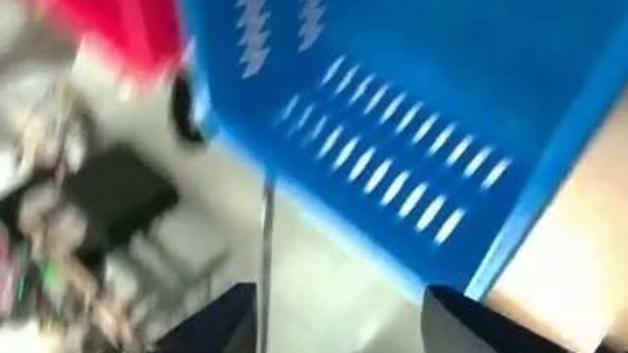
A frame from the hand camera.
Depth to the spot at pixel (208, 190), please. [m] 3.195m
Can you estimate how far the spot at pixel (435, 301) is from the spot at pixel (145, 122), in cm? 333.9cm
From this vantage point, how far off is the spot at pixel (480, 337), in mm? 76mm
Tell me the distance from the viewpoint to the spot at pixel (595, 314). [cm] 40.5cm
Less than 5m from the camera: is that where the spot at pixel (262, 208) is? Yes
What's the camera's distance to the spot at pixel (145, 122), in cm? 324.6cm
